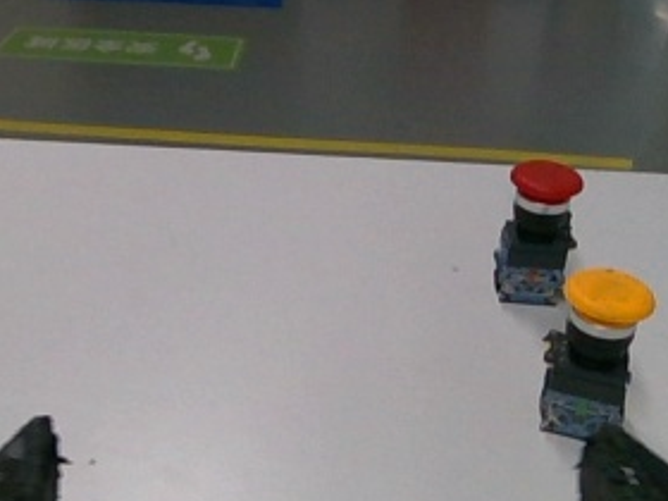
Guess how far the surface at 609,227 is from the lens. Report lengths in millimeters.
620 millimeters

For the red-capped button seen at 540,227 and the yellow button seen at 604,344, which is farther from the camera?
The red-capped button

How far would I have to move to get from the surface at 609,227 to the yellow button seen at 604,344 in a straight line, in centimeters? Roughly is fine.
21 centimeters

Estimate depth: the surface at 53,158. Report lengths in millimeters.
652 millimeters

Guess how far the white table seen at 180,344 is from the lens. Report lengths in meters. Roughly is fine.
0.49 meters

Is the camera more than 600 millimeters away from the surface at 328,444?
No

